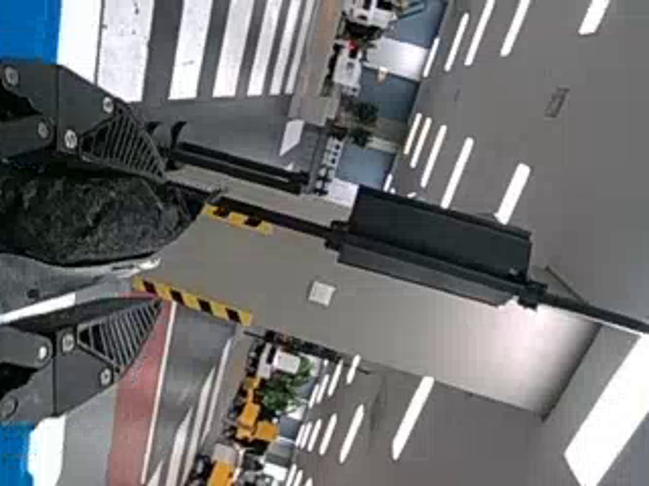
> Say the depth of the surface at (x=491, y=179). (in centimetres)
Maybe 478.3 centimetres.
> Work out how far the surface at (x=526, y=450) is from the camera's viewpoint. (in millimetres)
Roughly 2753 millimetres from the viewpoint.
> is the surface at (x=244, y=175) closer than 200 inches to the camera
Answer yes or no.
yes
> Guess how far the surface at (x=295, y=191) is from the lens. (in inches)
The depth is 94.0 inches.
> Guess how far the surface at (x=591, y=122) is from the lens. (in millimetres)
The surface at (x=591, y=122) sits about 3168 millimetres away.
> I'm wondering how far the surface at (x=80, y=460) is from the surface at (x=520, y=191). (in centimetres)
Estimated: 399.5 centimetres.
